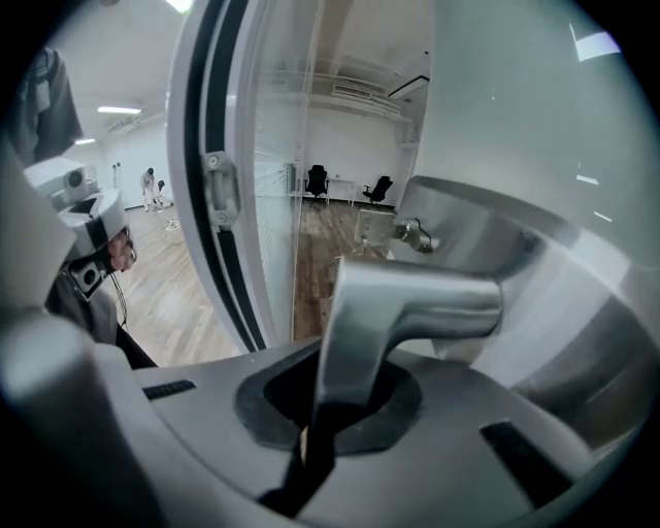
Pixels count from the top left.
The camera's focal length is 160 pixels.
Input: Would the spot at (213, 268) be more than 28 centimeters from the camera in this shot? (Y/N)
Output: N
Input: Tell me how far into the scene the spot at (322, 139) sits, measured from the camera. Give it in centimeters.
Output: 385.6 centimeters
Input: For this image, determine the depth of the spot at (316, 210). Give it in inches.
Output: 153.7 inches
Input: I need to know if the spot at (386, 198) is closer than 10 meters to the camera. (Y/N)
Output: Y
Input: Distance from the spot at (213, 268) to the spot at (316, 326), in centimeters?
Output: 119.7 centimeters
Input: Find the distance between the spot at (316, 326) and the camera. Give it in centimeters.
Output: 123.9 centimeters
